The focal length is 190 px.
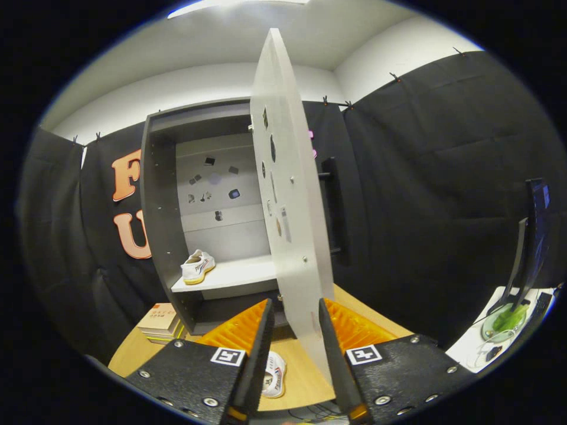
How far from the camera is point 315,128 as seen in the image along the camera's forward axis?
1.157 meters

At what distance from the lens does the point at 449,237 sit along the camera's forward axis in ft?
2.293

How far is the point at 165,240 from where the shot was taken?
0.547 meters

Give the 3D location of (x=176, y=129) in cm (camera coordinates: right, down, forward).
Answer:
(-37.3, -33.2, 53.8)

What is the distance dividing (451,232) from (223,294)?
3.779 ft

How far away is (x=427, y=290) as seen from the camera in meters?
0.792

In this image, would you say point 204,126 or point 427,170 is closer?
point 204,126

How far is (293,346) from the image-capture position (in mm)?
493

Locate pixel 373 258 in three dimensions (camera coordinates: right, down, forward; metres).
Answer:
(0.604, 0.355, 1.168)

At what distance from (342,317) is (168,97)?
1.824 m

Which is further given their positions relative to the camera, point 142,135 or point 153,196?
point 142,135

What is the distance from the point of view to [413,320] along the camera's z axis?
2.747ft

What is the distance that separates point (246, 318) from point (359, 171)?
1283mm

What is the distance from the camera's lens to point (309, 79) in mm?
1597

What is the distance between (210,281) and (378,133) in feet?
4.131

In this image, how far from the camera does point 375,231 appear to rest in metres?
1.138

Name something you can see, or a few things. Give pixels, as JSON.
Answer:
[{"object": "ceiling light", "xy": [222, 0]}, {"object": "cabinet door", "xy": [287, 195]}]
